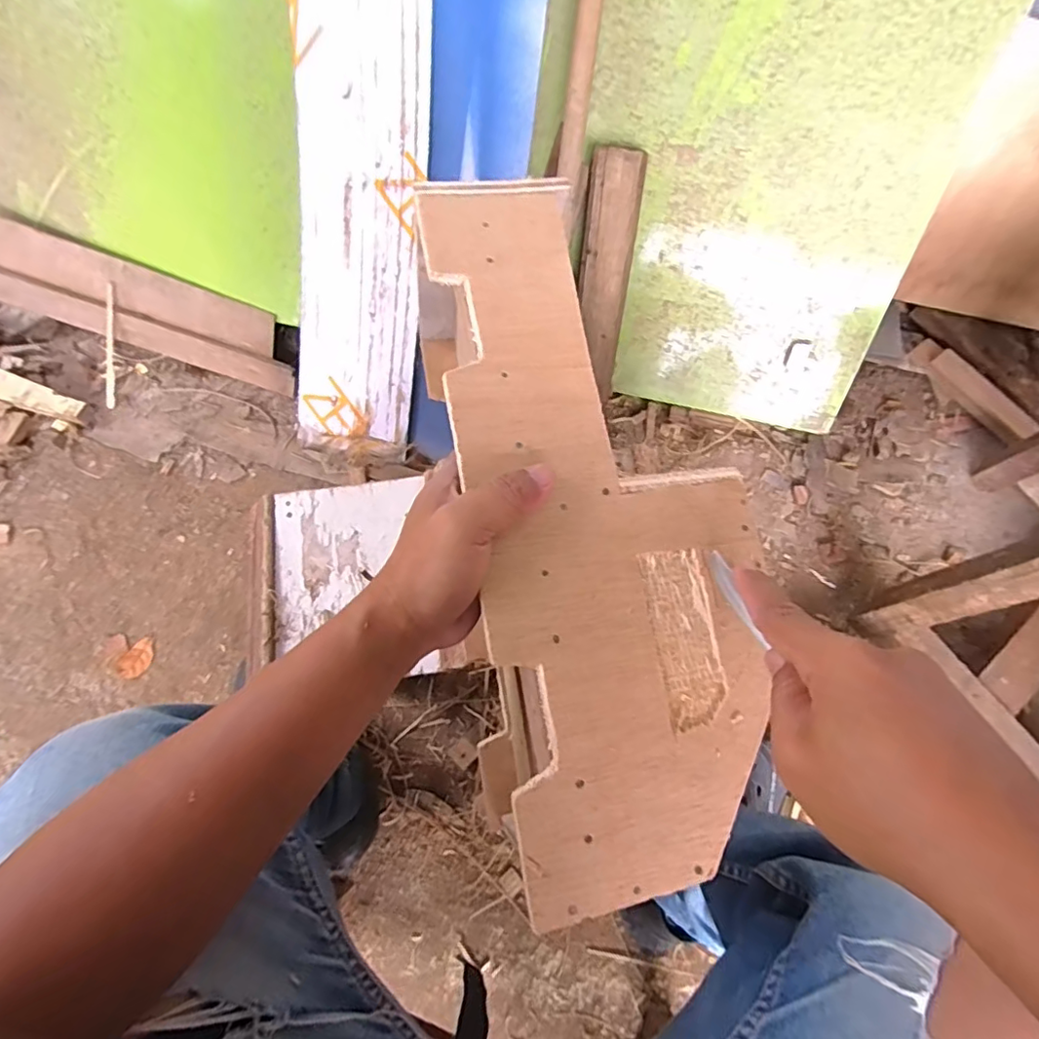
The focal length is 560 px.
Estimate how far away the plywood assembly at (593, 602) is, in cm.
30.5
